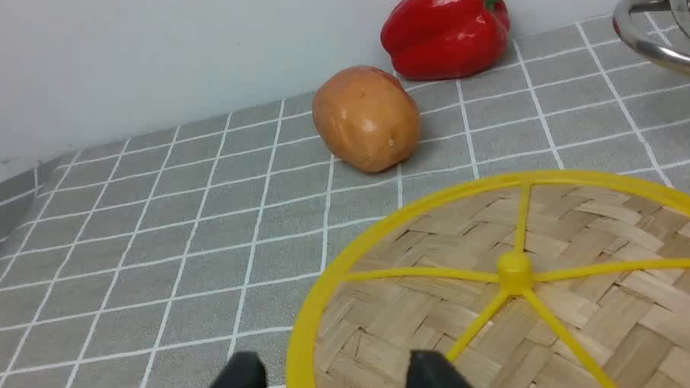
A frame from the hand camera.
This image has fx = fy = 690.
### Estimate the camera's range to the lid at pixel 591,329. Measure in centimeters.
27 centimeters.

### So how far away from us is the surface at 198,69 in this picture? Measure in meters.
0.57 meters.

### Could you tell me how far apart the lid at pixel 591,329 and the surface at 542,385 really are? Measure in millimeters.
31 millimeters.

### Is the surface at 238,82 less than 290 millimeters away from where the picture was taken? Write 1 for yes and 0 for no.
0

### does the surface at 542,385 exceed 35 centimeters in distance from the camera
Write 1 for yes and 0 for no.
0

